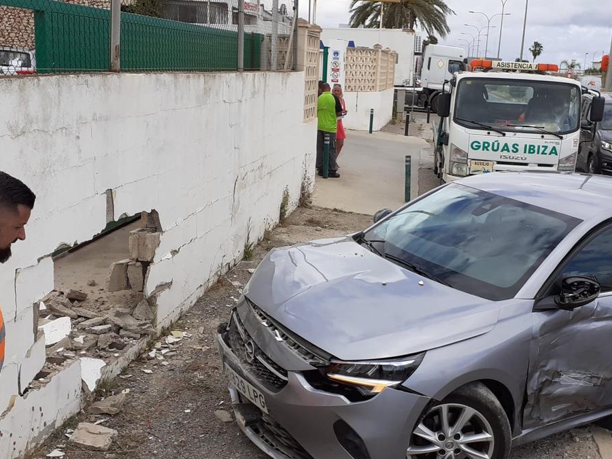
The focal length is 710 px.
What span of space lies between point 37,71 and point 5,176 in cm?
210

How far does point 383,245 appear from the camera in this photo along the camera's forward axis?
495cm

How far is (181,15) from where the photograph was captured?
6747 mm

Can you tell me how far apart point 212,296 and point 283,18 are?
17.8 ft

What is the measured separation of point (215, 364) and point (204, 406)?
2.11 feet

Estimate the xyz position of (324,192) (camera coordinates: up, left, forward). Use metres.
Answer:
(0.67, -0.33, 12.96)

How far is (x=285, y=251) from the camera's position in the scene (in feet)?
16.2

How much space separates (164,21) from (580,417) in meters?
4.62

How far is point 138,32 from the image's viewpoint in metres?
5.65

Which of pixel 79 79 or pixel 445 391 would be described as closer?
pixel 445 391

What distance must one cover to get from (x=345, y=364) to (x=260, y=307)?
0.81 m

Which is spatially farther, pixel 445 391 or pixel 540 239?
pixel 540 239

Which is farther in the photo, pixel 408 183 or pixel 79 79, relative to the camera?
pixel 408 183

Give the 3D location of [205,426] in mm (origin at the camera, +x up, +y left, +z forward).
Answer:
(-1238, 631, 4514)

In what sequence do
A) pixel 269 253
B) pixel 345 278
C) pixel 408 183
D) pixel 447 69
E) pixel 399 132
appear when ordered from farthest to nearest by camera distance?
pixel 447 69 → pixel 399 132 → pixel 408 183 → pixel 269 253 → pixel 345 278

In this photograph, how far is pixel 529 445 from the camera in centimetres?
455

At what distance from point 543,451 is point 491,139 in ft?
23.8

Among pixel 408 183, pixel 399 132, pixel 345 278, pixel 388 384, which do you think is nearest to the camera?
pixel 388 384

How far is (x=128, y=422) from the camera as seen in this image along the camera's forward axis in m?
4.48

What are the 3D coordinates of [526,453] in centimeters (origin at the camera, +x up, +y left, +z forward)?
(-141, -139, 444)

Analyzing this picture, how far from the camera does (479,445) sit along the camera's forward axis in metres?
3.86

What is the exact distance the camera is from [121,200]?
5.11 meters

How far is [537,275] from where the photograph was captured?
4131 millimetres
